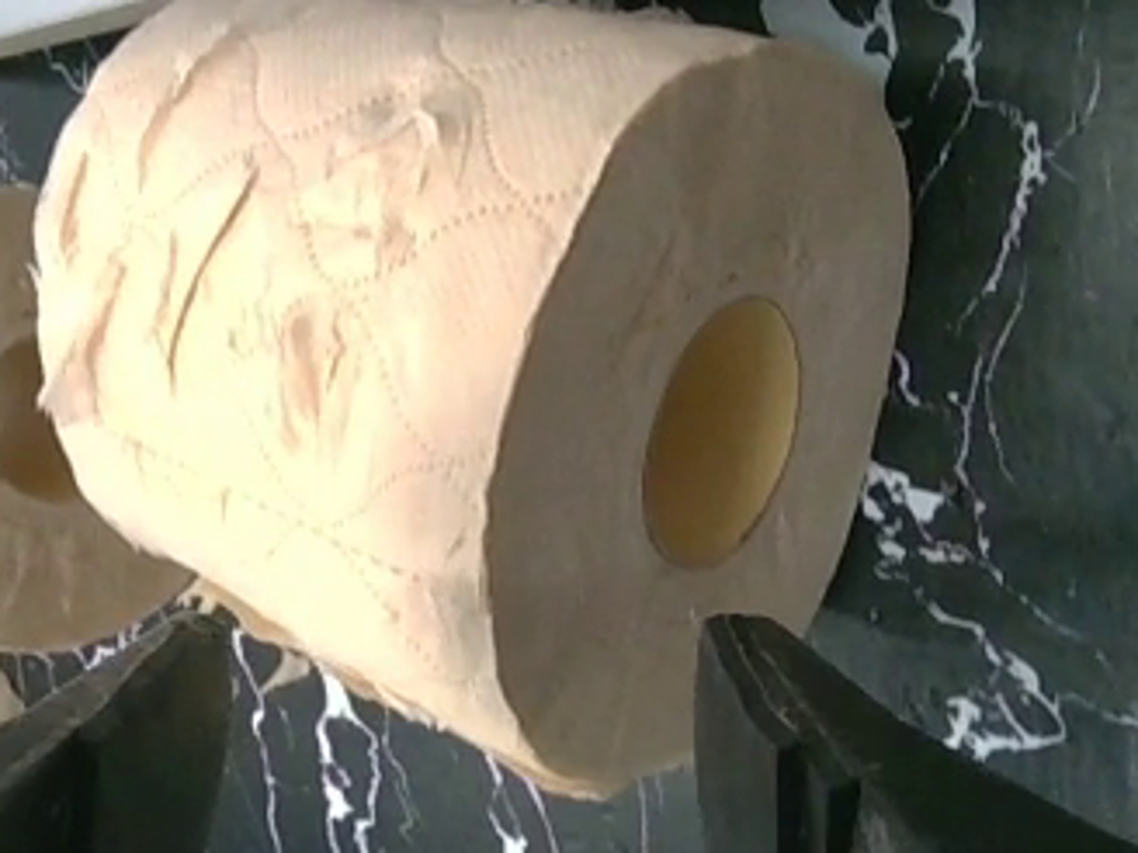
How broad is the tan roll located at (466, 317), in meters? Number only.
0.140
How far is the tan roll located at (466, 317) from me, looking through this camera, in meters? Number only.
0.166
